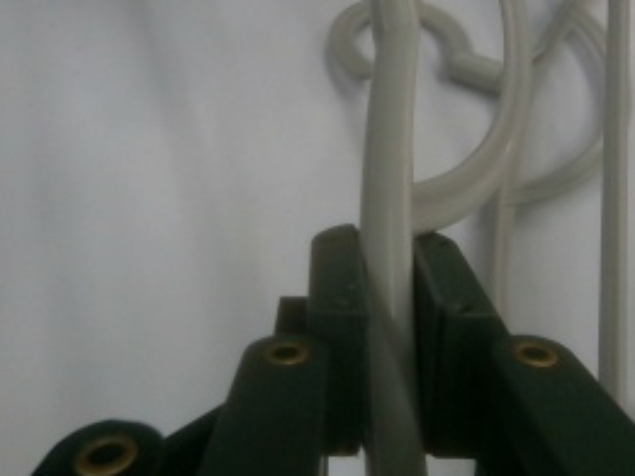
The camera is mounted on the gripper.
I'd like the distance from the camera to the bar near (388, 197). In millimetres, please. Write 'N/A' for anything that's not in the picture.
91 millimetres.
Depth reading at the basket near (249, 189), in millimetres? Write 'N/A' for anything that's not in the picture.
N/A
